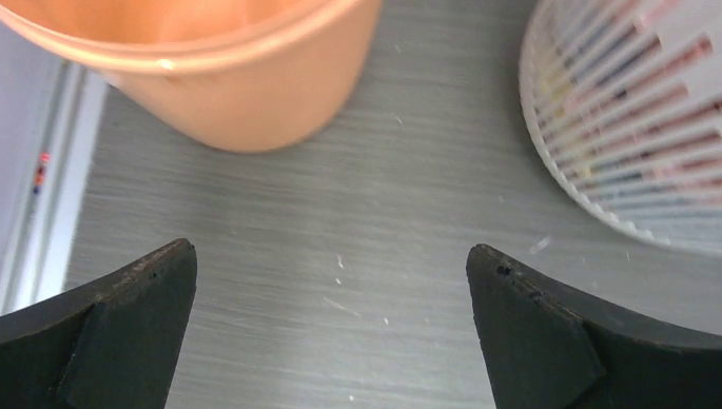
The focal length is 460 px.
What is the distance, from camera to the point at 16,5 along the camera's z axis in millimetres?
226

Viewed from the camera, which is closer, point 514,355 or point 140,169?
point 514,355

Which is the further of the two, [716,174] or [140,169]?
[140,169]

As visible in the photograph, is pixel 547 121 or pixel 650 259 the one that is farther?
pixel 650 259

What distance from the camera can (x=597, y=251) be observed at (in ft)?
1.42

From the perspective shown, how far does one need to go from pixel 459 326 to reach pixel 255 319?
183 millimetres

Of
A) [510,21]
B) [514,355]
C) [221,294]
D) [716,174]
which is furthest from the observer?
[510,21]

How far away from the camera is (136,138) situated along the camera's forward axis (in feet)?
1.37

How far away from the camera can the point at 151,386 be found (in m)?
0.11

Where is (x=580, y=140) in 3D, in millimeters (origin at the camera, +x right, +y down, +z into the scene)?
(157, -46, 332)

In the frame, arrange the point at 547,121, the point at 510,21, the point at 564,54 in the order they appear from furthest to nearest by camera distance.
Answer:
the point at 510,21
the point at 547,121
the point at 564,54

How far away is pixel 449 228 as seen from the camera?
1.400 feet

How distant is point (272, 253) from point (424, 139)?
0.18 metres

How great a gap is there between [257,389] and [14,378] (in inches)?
14.34

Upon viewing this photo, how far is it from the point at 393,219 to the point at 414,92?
0.411ft

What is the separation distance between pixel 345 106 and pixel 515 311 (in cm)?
34.8

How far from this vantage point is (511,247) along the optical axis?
1.406ft

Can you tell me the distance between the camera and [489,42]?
1.483 feet

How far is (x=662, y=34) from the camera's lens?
8.59 inches

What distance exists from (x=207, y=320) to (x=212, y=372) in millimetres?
45

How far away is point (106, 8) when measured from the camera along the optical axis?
34.6 cm

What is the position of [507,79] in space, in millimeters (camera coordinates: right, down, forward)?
(142, -122, 448)

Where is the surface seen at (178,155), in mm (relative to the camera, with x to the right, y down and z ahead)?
(-171, -46, 418)
